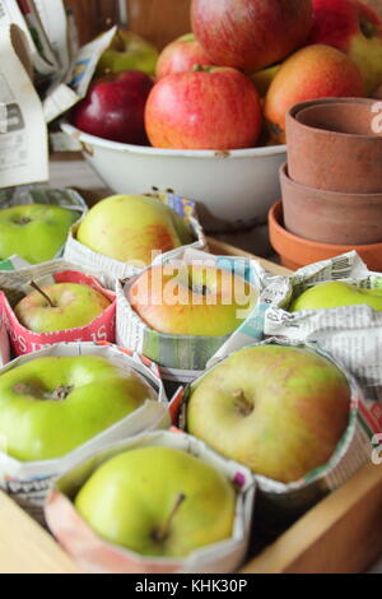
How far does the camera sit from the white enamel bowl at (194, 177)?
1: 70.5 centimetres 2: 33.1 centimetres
1
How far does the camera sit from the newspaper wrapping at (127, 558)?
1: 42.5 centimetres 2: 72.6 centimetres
1
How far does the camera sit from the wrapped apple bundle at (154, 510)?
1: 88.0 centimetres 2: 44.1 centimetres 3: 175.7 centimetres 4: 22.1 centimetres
2
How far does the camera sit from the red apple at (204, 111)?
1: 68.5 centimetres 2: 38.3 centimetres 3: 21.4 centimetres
1
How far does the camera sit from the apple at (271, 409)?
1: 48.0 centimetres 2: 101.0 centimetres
1
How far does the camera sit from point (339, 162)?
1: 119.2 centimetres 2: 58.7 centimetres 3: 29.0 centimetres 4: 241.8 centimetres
2
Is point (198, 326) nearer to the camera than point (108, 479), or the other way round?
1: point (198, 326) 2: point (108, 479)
2
